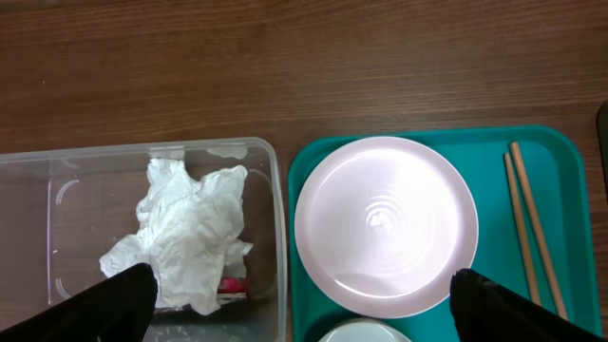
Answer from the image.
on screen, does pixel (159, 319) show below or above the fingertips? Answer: below
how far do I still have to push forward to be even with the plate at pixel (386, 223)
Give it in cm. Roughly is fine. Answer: 21
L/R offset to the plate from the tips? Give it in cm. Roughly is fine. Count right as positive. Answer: 9
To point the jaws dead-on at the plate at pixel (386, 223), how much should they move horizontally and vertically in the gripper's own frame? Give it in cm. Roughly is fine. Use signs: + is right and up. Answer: 9, -13
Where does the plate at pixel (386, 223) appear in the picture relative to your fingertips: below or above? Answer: above
